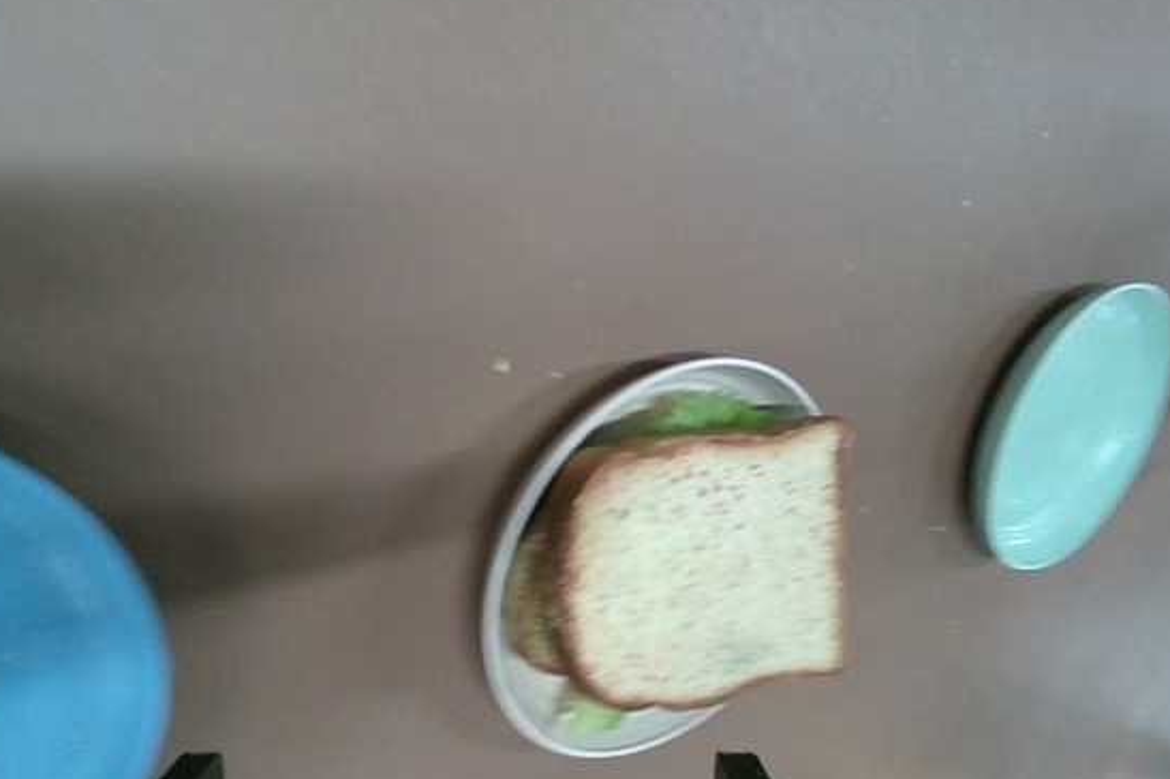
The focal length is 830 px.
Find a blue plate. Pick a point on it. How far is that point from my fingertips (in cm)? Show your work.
Where the fingertips would meet: at (472, 770), depth ≈ 16.4 cm
Blue plate: at (1081, 403), depth ≈ 56.4 cm
Forward = object depth − fingertip depth = 56.4 − 16.4 = 40.0 cm
Right of the fingertips ≈ 39.2 cm
Down from the fingertips ≈ -9.9 cm
Distance = √(forward² + right² + down²) = √(40.0² + 39.2² + (-9.9)²) = 56.9 cm
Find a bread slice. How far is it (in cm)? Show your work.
Position in the image: (696, 542)
Edge pixels: (696, 434), (710, 702)
Size in pixels = √((710 − 696)² + (702 − 434)²) = 268 px
Real size ≈ 11.4 cm
Depth = focal length × real size / size in pixels = 830 × 11.4 / 268 = 35.3 cm
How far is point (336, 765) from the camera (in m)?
0.352
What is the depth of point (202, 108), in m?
0.246
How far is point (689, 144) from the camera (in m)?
0.339
